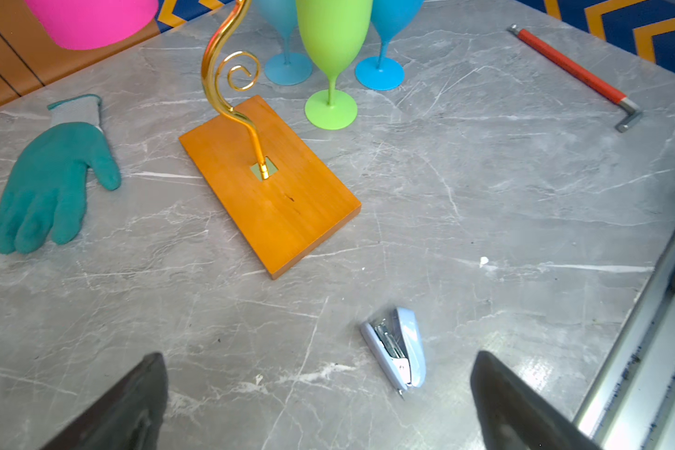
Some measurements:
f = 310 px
(1) Would a small rightward step of the gripper, as seen by the wrist camera, shrink its side-to-side gap to the blue stapler?
Solution: yes
(2) If the robot kept only the left half of the image, would the green glove still be visible?
Solution: yes
(3) If the green glove were nudged slightly to the left from the camera's view, would the green glove and the blue stapler end up further apart or closer together?
Solution: further apart
(4) With y pointing up, when moving the mouse from the blue stapler to the green glove, is the vertical offset positive or negative?
Solution: positive
(5) Trimming the picture strip by strip from its bottom, does the green glove survive longer than the blue stapler?
Solution: yes
